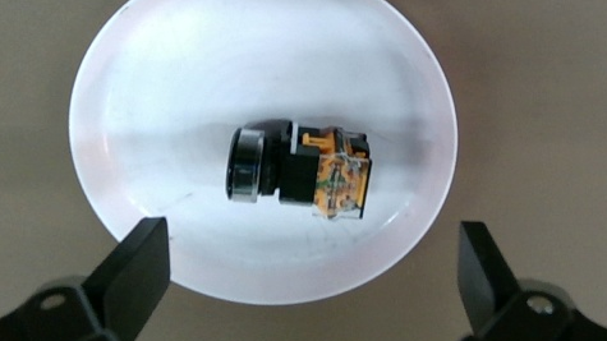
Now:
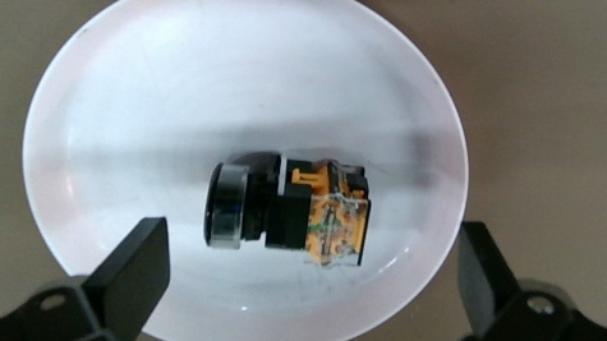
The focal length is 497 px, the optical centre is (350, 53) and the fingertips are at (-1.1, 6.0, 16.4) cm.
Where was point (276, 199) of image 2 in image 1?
[289, 157]
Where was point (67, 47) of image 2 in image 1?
[109, 24]
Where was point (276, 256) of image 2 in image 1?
[288, 210]
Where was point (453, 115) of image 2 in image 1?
[444, 88]
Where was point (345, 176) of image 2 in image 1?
[349, 141]
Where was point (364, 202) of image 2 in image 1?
[366, 161]
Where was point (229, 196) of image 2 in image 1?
[248, 155]
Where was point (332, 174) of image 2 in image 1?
[338, 138]
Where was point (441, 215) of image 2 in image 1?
[434, 175]
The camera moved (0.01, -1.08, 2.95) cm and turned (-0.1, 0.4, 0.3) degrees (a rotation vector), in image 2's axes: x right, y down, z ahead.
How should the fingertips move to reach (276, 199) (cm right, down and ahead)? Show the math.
Same point in image 1: (289, 157)
Lens distortion: small
Without the rotation = (289, 157) rotated by (0.1, -0.4, -0.3) degrees = (286, 157)
Disparity in y = 157 − 199 = -42 px
Pixels from centre = 157 − 53 = 104 px
Depth = (focal length × move down − pixels from centre × move ahead) ÷ disparity = (497 × (-1.08) − 104 × 2.95) ÷ (-42) = (-536.76 − 306.8) ÷ (-42) = -843.56 ÷ (-42) = 20.1 cm
Right of the camera = (x − centre x) × depth ÷ focal length = (276 − 350) × 20.1 ÷ 497 = -3.0 cm
Down from the camera = (y − centre y) × depth ÷ focal length = (199 − 53) × 20.1 ÷ 497 = 5.9 cm
From the fingertips = (right, down, depth) − fingertips = (-3.0, 5.9, 20.1) − (-1.1, 6.0, 16.4) = (-1.9, -0.1, 3.7) cm
Between the fingers? no
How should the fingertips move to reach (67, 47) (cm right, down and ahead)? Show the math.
Same point in image 1: (109, 24)
Lens distortion: small
Without the rotation = (109, 24) rotated by (0.1, -0.4, -0.3) degrees = (105, 24)
Disparity in x = 105 − 67 = 38 px
Pixels from centre = 105 − 350 = -245 px
Depth = (focal length × move right − pixels from centre × move ahead) ÷ disparity = (497 × 0.01 − (-245) × 2.95) ÷ 38 = (4.97 − (-722.75)) ÷ 38 = 727.72 ÷ 38 = 19.2 cm
Right of the camera ≈ -11.1 cm
Down from the camera ≈ -0.2 cm
From the fingertips = (right, down, depth) − fingertips = (-11.1, -0.2, 19.2) − (-1.1, 6.0, 16.4) = (-10.0, -6.2, 2.8) cm
Between the fingers? no
